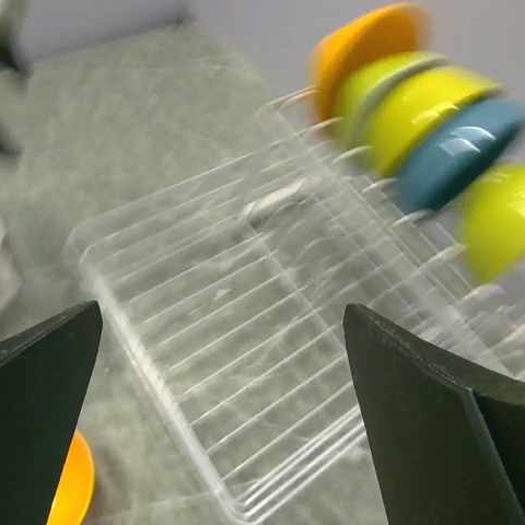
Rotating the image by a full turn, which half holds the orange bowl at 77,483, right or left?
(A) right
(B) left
B
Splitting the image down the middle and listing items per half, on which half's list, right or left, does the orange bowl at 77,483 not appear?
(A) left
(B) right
B
